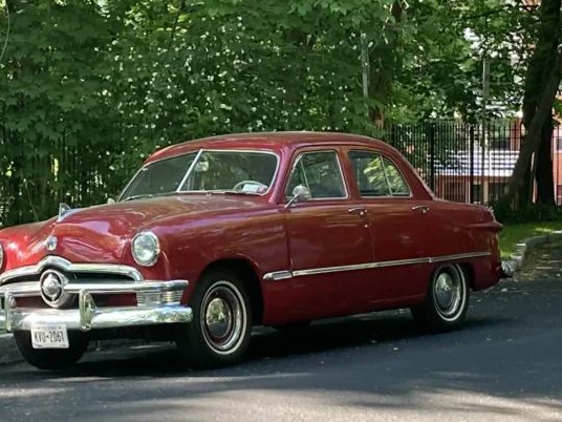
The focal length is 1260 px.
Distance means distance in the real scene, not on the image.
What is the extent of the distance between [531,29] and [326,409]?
82.7 ft

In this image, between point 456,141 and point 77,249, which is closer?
point 77,249

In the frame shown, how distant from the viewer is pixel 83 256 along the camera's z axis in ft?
29.8

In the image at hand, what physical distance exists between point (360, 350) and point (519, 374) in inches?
73.6

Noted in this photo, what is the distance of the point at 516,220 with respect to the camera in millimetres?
28049

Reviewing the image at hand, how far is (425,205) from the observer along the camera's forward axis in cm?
1150

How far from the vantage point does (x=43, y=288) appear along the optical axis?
9.22 meters

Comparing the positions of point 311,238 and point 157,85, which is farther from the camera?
point 157,85

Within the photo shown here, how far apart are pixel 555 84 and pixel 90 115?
15.5 m

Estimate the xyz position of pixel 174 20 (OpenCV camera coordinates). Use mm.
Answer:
(-1489, -2662, 17618)

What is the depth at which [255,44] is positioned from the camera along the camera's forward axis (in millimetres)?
15570

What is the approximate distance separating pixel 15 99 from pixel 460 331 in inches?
264

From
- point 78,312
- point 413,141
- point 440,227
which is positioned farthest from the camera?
point 413,141

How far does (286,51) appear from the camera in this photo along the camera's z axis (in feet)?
52.9

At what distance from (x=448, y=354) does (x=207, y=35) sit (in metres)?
6.68

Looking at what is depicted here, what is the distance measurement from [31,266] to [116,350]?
1912 millimetres

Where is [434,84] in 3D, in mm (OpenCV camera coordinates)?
(4247, -3494, 34929)

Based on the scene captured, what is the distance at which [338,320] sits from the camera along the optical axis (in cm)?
1294

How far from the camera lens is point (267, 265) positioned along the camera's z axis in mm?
9716

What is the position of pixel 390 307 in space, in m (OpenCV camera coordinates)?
(0.96, 0.84, 11.04)

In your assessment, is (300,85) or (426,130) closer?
(300,85)

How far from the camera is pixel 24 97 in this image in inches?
618

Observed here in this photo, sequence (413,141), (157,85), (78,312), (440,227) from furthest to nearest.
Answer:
(413,141), (157,85), (440,227), (78,312)
